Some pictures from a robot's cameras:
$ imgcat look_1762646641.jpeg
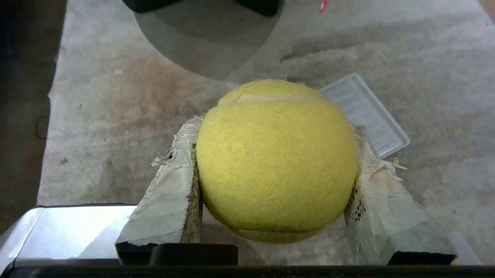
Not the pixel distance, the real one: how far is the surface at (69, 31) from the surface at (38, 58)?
Approximately 0.151 metres.
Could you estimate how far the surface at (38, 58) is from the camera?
Estimated at 0.926 metres.
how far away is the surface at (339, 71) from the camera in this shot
The surface at (339, 71) sits about 0.800 metres away.
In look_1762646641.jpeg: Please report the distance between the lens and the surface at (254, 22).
The depth is 0.900 metres.
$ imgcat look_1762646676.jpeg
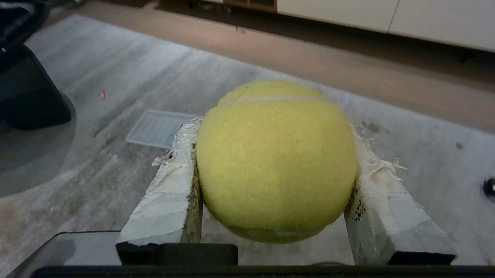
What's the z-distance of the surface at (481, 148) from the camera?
0.858 metres.
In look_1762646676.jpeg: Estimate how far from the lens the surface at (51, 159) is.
0.983 metres or so.
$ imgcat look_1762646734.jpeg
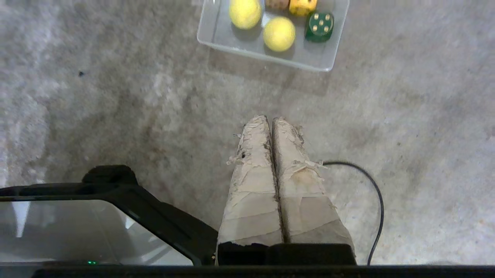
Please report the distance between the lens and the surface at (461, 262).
0.585 metres from the camera.
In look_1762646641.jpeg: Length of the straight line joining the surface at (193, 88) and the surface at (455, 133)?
roughly 0.798 metres
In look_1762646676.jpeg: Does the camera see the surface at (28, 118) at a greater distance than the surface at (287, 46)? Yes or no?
No
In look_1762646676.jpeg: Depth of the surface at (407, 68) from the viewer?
I'd say 1.149 metres.
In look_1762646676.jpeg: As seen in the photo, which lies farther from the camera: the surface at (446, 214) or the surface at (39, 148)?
The surface at (39, 148) is further away.
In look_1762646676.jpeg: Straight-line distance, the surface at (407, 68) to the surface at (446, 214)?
Close to 0.714 metres.
